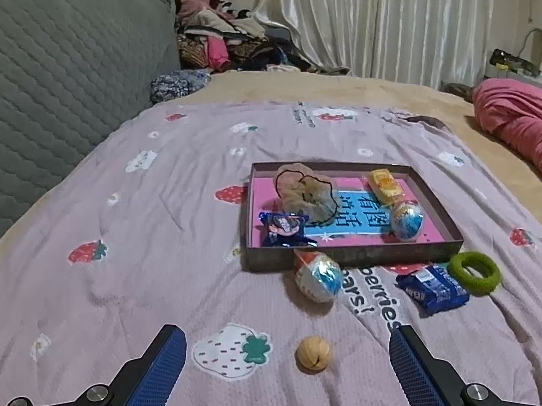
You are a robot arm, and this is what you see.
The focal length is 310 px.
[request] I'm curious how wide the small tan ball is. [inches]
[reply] 1.4 inches
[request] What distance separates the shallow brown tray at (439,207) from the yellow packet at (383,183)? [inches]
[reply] 4.0 inches
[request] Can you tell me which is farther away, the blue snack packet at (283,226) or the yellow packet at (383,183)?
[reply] the yellow packet
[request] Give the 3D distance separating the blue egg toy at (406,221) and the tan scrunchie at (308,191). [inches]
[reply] 6.1 inches
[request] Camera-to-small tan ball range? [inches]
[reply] 10.6 inches
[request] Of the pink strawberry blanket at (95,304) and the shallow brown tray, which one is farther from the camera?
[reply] the shallow brown tray
